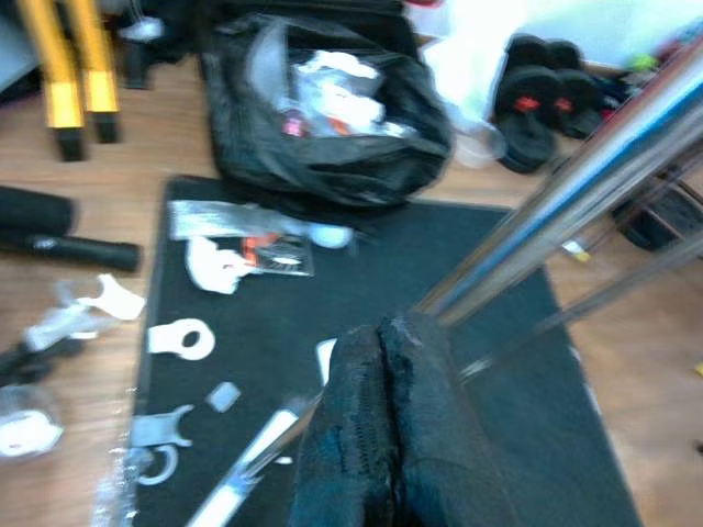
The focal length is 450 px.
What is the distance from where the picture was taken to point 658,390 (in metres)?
1.004

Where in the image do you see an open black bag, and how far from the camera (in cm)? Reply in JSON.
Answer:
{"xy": [328, 99], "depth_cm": 86.5}

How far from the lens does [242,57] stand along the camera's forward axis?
2.537ft

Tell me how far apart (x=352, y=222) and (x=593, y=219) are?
31.21 inches

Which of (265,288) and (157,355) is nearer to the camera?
(157,355)

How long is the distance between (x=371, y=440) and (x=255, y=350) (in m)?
0.737

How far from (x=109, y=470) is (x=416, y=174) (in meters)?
0.723

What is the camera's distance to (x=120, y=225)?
0.816 m

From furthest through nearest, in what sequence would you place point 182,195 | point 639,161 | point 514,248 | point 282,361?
1. point 182,195
2. point 282,361
3. point 514,248
4. point 639,161

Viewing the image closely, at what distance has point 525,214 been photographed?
0.124m

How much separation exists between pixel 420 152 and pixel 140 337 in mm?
604

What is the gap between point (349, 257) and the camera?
0.923 m

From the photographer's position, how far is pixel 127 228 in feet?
2.681

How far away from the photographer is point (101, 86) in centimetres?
91.0

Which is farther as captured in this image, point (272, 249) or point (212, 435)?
point (272, 249)

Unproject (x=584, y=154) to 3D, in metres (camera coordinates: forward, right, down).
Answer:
(0.113, 0.058, -0.027)

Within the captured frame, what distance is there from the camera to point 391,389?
74 millimetres

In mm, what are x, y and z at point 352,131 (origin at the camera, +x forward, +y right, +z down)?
(876, -9, -258)
